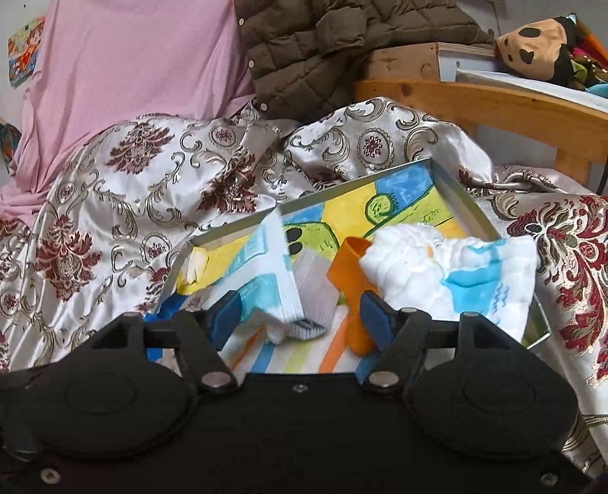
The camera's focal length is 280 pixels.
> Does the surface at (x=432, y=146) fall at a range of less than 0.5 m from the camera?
Yes
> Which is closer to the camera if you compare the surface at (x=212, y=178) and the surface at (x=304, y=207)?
surface at (x=304, y=207)
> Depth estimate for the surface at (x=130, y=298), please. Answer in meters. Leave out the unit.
0.322
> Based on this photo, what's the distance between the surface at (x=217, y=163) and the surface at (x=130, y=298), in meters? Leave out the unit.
0.266
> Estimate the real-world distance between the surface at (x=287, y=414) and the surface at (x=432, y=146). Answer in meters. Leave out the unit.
0.368
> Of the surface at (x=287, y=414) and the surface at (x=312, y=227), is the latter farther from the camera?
Yes
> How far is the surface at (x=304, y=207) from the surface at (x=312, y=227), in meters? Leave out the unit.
0.032
